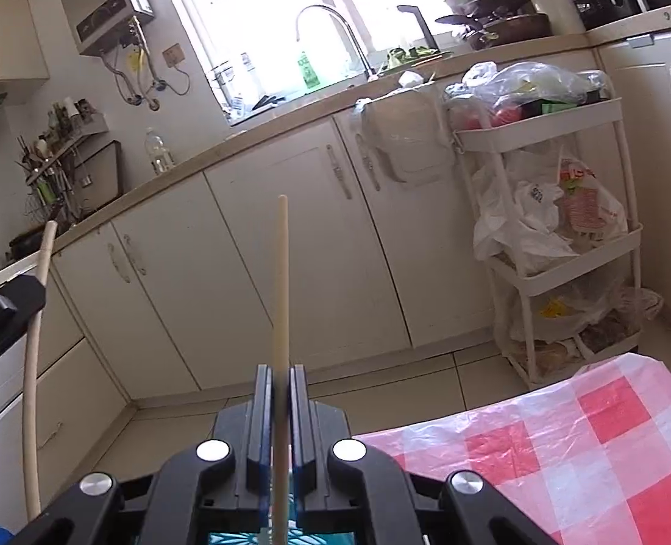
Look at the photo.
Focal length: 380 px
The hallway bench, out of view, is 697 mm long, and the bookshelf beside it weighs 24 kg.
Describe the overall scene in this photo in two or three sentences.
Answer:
A tilted view shows a kitchen with pale cabinets, a long countertop and a bright window above the sink. A white tiered cart loaded with plastic bags stands at the right. In the foreground, a black gripper holds a thin pale stick near a checked cloth.
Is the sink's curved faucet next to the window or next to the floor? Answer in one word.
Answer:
Window
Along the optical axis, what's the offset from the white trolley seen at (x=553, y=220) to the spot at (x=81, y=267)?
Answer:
Around 16.1 inches, I think.
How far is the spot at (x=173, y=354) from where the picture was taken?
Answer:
Somewhere near 46.3 inches.
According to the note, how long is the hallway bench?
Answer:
The hallway bench is 697 mm long.
